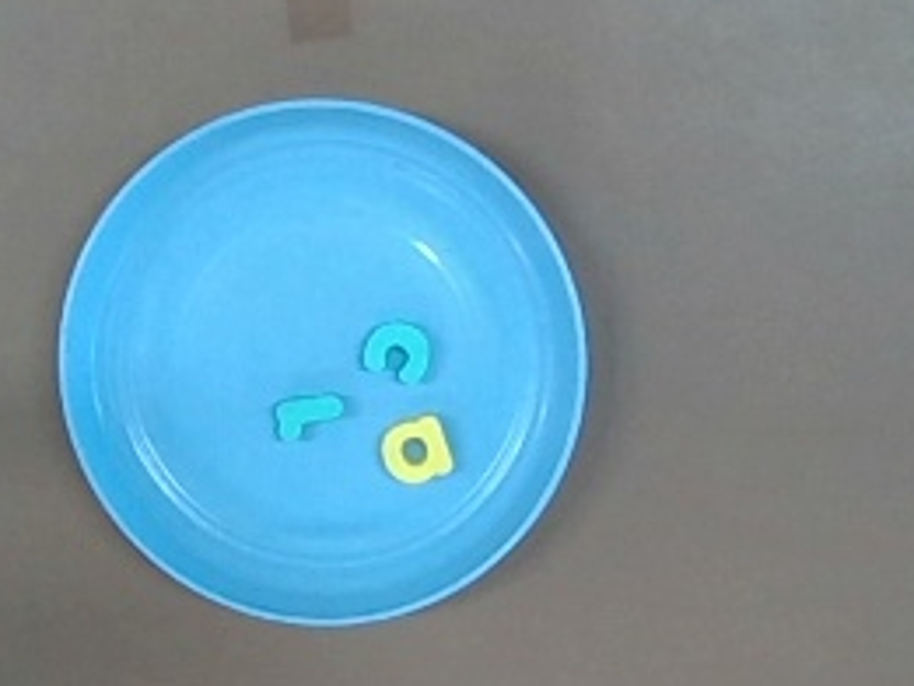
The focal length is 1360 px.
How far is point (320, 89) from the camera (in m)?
0.509
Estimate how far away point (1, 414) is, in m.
0.539
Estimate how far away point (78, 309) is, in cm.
50.7
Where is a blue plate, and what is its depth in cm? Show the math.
Position in the image: (323, 316)
Edge pixels: (61, 364), (586, 364)
Apparent size = 586 - 61 = 525 px
Real size ≈ 19.7 cm
Distance = focal length × real size / apparent size = 1360 × 19.7 / 525 = 51.0 cm
